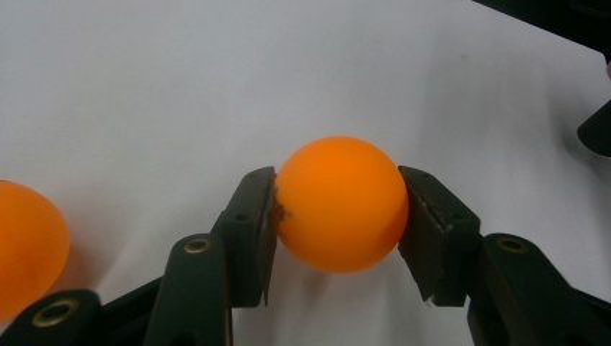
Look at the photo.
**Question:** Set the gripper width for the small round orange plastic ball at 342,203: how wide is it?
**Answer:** 1.3 inches.

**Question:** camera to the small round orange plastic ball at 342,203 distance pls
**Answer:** 2.7 inches.

